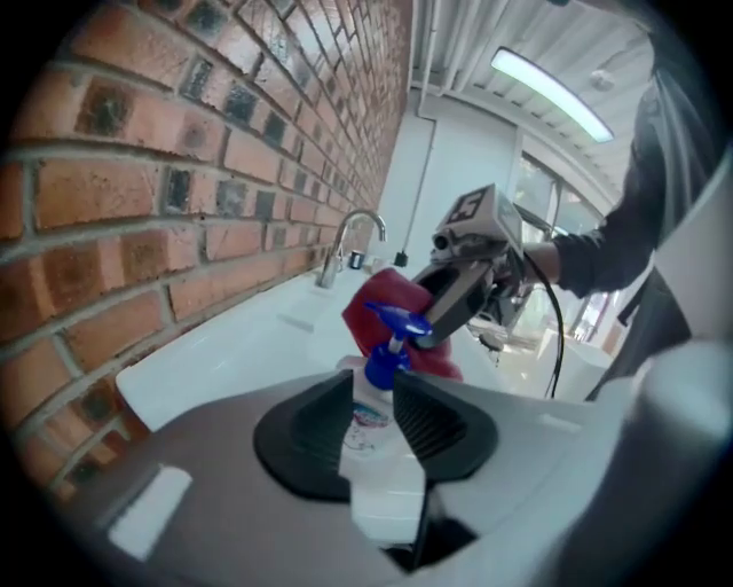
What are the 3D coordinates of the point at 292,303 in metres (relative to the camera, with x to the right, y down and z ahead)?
(-0.176, 0.031, 0.385)

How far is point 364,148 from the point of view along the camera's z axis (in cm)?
65.2

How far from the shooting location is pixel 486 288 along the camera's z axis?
137 mm

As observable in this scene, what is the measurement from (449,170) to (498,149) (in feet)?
2.381

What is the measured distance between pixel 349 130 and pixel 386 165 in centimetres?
115.2

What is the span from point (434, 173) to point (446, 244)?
74.45 inches

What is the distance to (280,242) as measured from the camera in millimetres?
333

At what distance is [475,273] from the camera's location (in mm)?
141

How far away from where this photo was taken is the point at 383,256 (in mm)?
1856

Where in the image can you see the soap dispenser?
(370, 414)

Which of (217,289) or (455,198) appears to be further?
(455,198)

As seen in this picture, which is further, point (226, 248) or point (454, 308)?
point (226, 248)

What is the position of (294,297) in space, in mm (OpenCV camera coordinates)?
(-178, 18, 404)

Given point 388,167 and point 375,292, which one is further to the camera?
point 388,167

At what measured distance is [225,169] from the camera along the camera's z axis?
152 millimetres

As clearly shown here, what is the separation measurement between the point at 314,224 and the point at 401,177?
1.588 m

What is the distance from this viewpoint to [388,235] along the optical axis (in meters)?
1.786

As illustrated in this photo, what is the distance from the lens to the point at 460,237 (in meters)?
0.175
